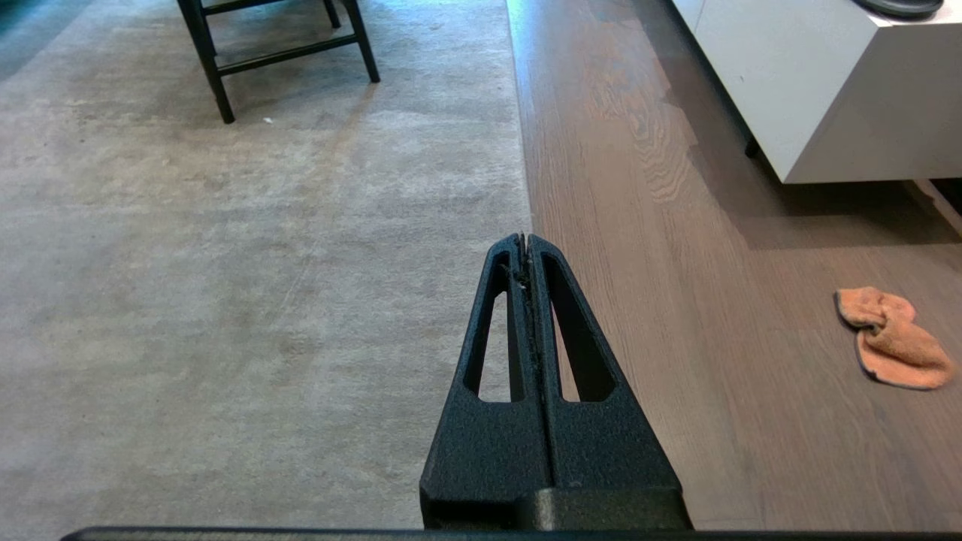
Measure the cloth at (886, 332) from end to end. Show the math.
Actual span ≈ 19.6 cm
Opposite edges: (858, 288), (922, 390)
Apparent span = √((922 − 858)² + (390 − 288)²) = 120 px
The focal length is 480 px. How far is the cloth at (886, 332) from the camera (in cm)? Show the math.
Distance = focal length × actual span / apparent span = 480 × 19.6 / 120 = 78.4 cm
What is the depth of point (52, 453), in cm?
74.8
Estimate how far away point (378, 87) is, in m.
1.34
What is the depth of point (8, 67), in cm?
145.7
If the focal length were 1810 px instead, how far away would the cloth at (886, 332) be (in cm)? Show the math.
Distance = focal length × actual span / apparent span = 1810 × 19.6 / 120 = 295.6 cm
